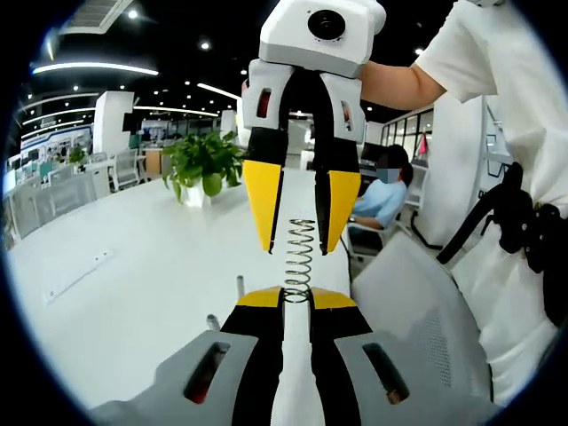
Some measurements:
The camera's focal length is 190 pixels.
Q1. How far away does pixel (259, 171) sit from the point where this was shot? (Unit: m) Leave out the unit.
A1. 0.102

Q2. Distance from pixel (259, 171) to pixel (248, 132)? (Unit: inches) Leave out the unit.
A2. 1.1

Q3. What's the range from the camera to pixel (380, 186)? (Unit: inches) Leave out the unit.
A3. 44.5

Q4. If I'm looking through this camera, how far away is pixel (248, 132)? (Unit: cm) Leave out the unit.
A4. 10.6

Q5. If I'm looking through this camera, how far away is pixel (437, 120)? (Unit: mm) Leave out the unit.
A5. 2152

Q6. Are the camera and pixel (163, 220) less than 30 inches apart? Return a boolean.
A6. True

